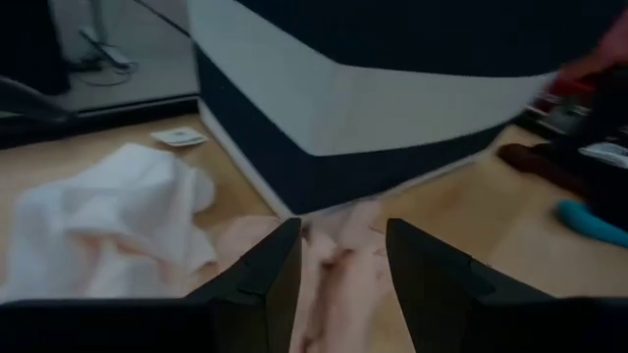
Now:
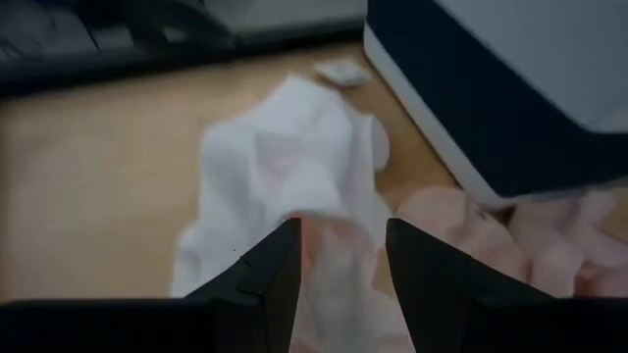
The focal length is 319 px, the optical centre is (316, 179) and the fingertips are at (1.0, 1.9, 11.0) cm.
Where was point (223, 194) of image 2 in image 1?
[30, 240]
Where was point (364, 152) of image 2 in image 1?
[182, 194]
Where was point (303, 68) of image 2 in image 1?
[142, 136]
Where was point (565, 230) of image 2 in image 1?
[337, 234]
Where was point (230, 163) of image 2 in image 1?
[39, 213]
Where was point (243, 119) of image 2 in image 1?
[71, 179]
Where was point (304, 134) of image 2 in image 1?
[128, 187]
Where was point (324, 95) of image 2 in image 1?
[157, 156]
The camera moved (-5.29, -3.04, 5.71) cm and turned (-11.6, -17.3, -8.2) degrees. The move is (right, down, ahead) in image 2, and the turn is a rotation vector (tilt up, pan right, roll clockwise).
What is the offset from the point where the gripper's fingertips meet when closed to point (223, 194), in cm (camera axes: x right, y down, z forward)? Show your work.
Match in image 1: (30, 240)
Lens distortion: small
Corrected for the turn = (30, 240) rotated by (11.6, 17.3, 8.2) degrees = (171, 142)
Shift in x = 171 - 223 = -52 px
Pixels from centre = 171 - 316 = -145 px
Depth = (focal length * move right - pixels from centre * move ahead) / shift = (319 * (-5.29) - (-145) * 5.71) / (-52) = (-1687.51 - (-827.95)) / (-52) = -859.56 / (-52) = 16.5 cm
Right of the camera = (x - centre x) * depth / focal length = (223 - 316) * 16.5 / 319 = -4.8 cm
Down from the camera = (y - centre y) * depth / focal length = (194 - 179) * 16.5 / 319 = 0.8 cm
From the fingertips = (right, down, depth) - fingertips = (-4.8, 0.8, 16.5) - (1.0, 1.9, 11.0) = (-5.8, -1.1, 5.5) cm
Between the fingers? no
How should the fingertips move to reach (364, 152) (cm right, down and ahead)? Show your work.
Match in image 1: (182, 194)
Lens distortion: small
Corrected for the turn = (182, 194) rotated by (11.6, 17.3, 8.2) degrees = (288, 118)
Shift in x = 288 - 364 = -76 px
Pixels from centre = 288 - 316 = -28 px
Depth = (focal length * move right - pixels from centre * move ahead) / shift = (319 * (-5.29) - (-28) * 5.71) / (-76) = (-1687.51 - (-159.88)) / (-76) = -1527.63 / (-76) = 20.1 cm
Right of the camera = (x - centre x) * depth / focal length = (364 - 316) * 20.1 / 319 = 3.0 cm
Down from the camera = (y - centre y) * depth / focal length = (152 - 179) * 20.1 / 319 = -1.7 cm
From the fingertips = (right, down, depth) - fingertips = (3.0, -1.7, 20.1) - (1.0, 1.9, 11.0) = (2.0, -3.6, 9.1) cm
Between the fingers? no
